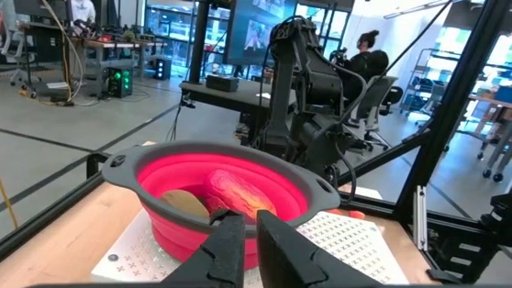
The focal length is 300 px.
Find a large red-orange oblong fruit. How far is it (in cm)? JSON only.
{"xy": [233, 193], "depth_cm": 32.5}
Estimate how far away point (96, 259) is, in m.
0.47
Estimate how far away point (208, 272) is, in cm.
6.2
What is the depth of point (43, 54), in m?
4.17
